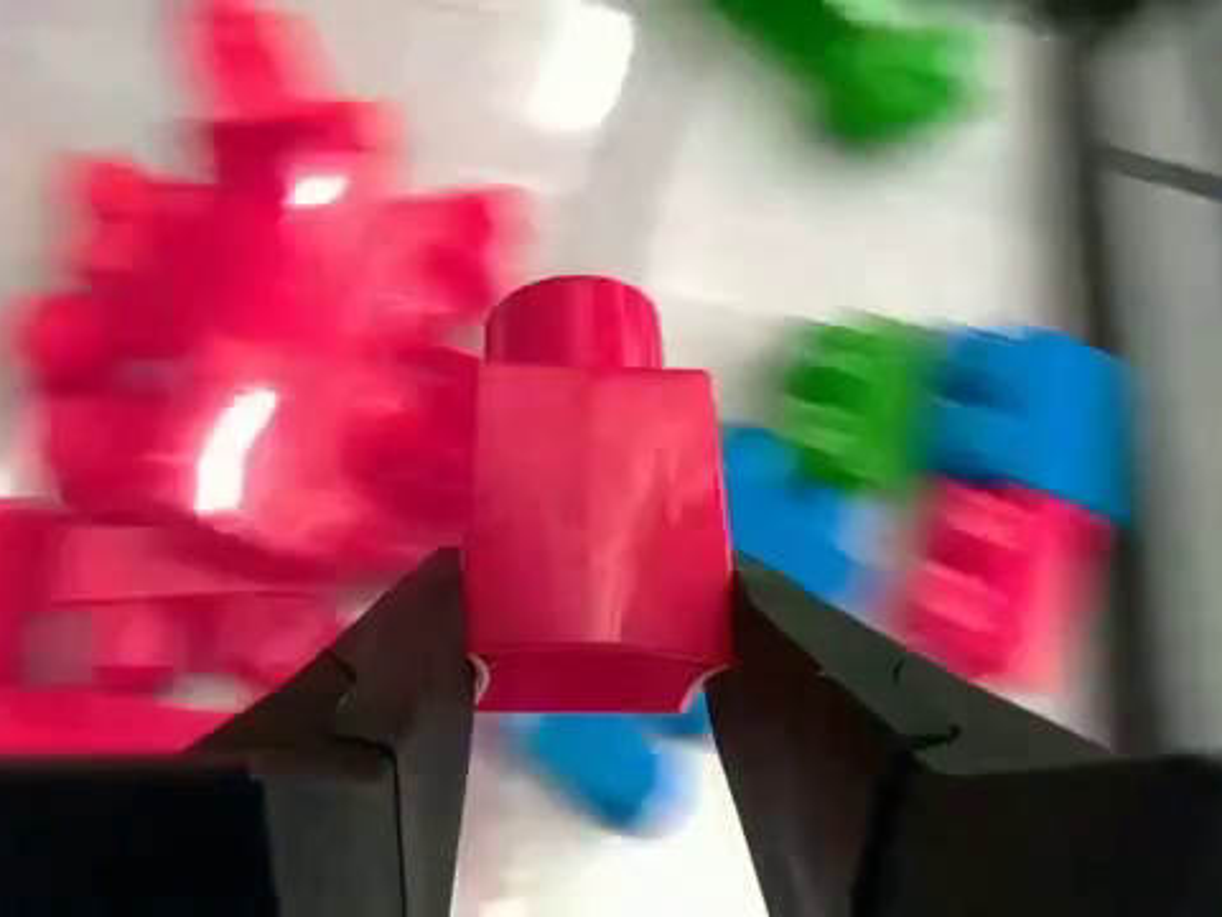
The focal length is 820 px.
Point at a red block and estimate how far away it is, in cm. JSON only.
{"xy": [596, 551], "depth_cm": 9.2}
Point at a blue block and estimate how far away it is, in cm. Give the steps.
Position in the image: (1027, 416)
Opposite edges: (936, 385), (1123, 436)
Apparent span = √((1123 - 936)² + (436 - 385)²) = 194 px
Real span ≈ 6.4 cm
Distance from the camera = focal length × real span / apparent span = 820 × 6.4 / 194 = 27.1 cm
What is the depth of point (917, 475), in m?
0.290
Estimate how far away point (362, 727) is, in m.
0.061
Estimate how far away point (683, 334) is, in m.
0.309
